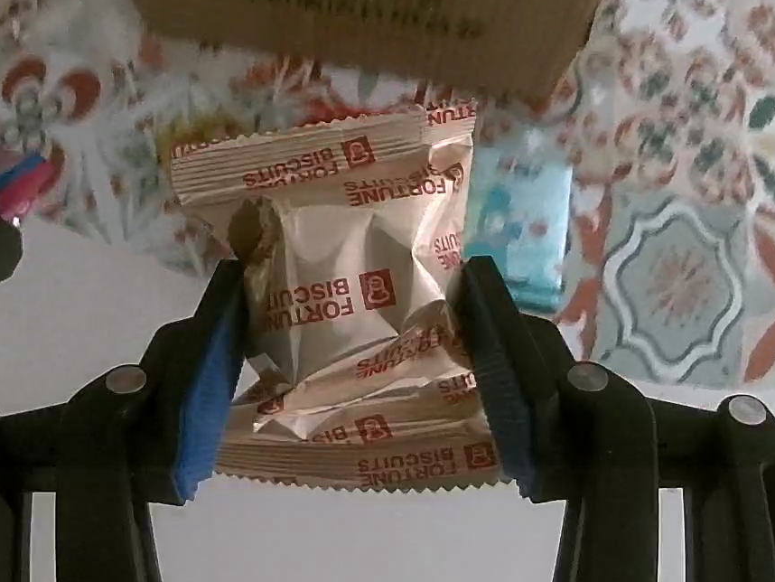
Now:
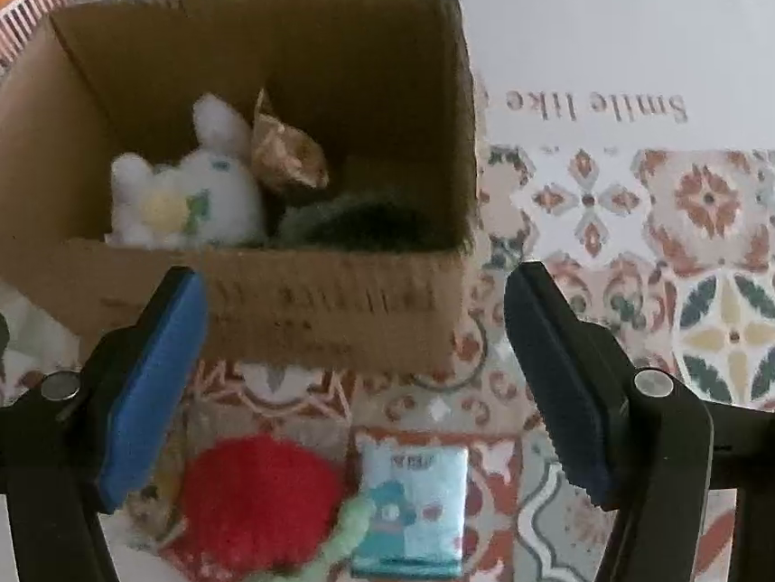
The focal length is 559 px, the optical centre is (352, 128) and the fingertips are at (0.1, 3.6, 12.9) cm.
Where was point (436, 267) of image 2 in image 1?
out of view
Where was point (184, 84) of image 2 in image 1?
out of view
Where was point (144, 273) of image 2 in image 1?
out of view
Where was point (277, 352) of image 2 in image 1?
[374, 52]
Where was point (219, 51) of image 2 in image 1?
out of view
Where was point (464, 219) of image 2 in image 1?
out of view
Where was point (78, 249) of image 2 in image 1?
out of view
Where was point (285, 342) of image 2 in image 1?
[410, 18]
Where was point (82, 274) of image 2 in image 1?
out of view
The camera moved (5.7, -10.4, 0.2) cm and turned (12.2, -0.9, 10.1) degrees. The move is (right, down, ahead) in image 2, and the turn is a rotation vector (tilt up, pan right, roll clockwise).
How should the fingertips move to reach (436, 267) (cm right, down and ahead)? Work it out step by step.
Match in image 1: out of view, so can't triangulate
Estimated depth ≈ 16.8 cm
Right of the camera = (x - centre x) × depth / focal length = (436 - 352) × 16.8 / 559 = 2.5 cm
Down from the camera = (y - centre y) × depth / focal length = (267 - 128) × 16.8 / 559 = 4.2 cm
From the fingertips = (right, down, depth) - fingertips = (2.5, 4.2, 16.8) - (0.1, 3.6, 12.9) = (2.4, 0.6, 3.9) cm
Between the fingers? no
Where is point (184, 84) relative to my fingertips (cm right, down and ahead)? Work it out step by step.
Match in image 1: out of view, so can't triangulate
Estimated depth ≈ 32.4 cm
Right of the camera ≈ -10.1 cm
Down from the camera ≈ -2.6 cm
From the fingertips = (right, down, depth) - fingertips = (-10.1, -2.6, 32.4) - (0.1, 3.6, 12.9) = (-10.2, -6.2, 19.5) cm
Between the fingers? no
